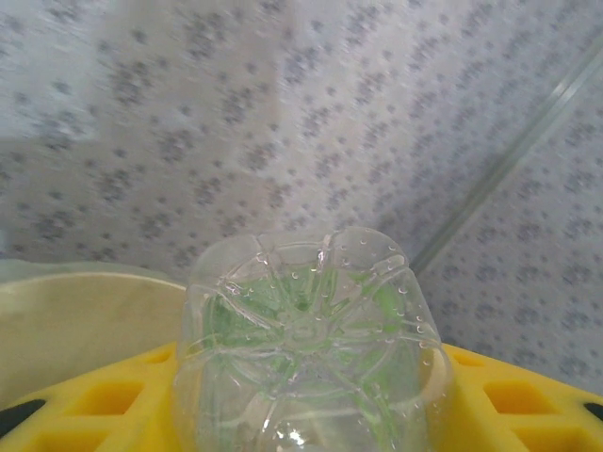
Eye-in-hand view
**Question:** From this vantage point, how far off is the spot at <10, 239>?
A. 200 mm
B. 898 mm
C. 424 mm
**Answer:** C. 424 mm

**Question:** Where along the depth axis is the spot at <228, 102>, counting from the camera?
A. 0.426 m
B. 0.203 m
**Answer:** A. 0.426 m

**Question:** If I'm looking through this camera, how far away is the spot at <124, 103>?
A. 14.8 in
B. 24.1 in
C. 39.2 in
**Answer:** A. 14.8 in

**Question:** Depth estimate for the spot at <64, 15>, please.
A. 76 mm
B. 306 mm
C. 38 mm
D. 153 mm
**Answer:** B. 306 mm

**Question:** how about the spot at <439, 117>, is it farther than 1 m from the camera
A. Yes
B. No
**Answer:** B. No

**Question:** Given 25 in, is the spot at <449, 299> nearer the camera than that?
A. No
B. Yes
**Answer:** A. No

